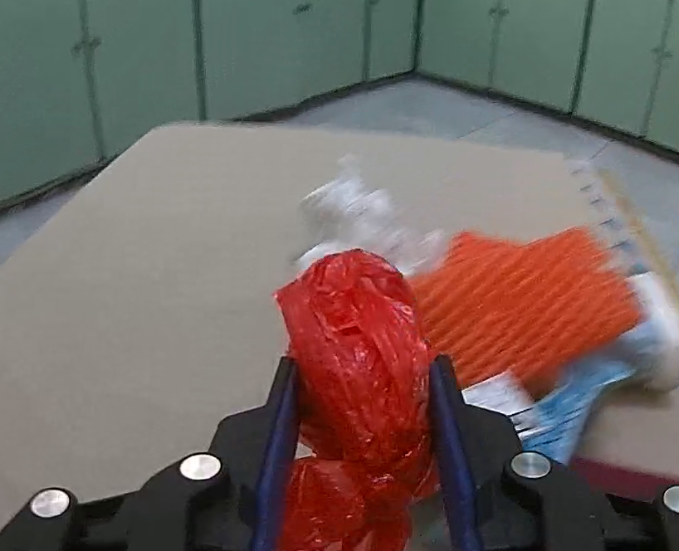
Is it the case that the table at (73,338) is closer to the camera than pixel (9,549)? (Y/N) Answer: N
